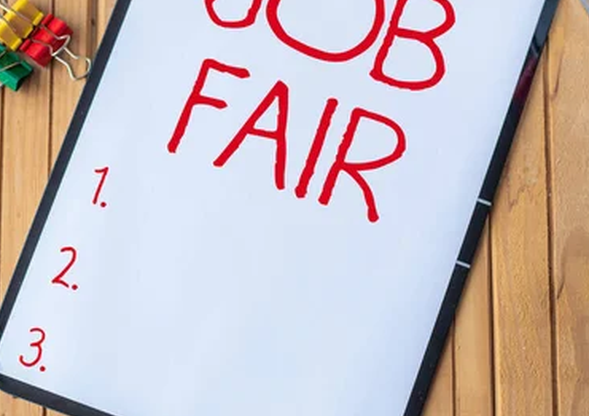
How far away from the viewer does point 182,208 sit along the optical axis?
1.74ft

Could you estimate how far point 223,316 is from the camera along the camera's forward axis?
0.53 meters

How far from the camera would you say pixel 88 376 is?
1.74 ft

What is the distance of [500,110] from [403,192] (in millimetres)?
85

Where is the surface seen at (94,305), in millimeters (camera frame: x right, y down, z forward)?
(-130, 63, 531)

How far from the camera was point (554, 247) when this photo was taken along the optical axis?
536mm

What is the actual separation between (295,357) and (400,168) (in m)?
0.14

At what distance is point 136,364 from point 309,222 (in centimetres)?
14

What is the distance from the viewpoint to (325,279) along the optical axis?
0.53 metres

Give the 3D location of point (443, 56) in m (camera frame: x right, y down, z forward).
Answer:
(0.10, -0.10, 0.53)

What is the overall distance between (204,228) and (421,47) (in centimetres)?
19

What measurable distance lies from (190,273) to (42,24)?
0.19 metres

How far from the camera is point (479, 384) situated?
0.53 metres

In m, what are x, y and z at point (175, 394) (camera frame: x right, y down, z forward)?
(-0.08, 0.12, 0.53)

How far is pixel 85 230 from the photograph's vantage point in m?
0.53

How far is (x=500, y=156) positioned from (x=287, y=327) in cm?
18

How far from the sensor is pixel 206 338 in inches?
20.7

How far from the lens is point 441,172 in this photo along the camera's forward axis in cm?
53
